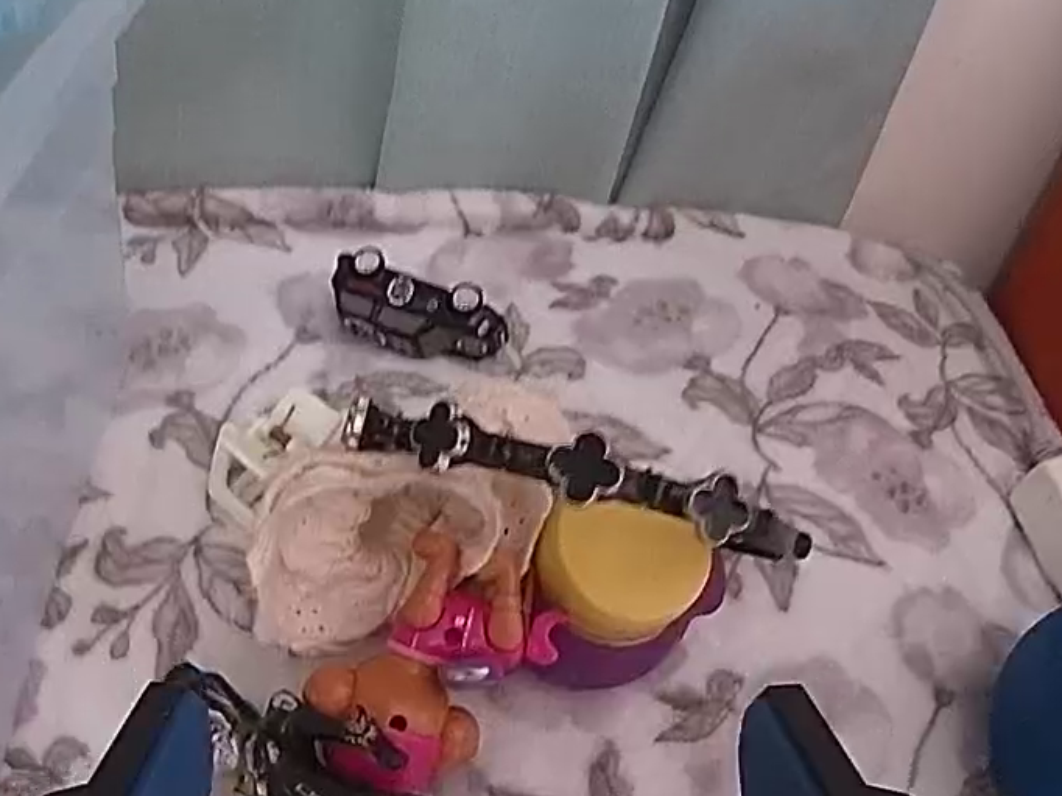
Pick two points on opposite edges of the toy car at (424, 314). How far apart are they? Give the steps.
Physical span ~ 7.1 cm
Opposite edges: (332, 281), (505, 344)
Span in the image = sqrt((505 - 332)**2 + (344 - 281)**2) = 184 px
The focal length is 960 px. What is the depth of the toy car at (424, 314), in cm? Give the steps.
Distance = focal length * physical span / span in the image = 960 * 7.1 / 184 = 37.0 cm
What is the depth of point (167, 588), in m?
0.296
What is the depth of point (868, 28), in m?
0.357
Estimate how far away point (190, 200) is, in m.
0.411
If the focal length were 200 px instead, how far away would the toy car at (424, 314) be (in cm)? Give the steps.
Distance = focal length * physical span / span in the image = 200 * 7.1 / 184 = 7.7 cm
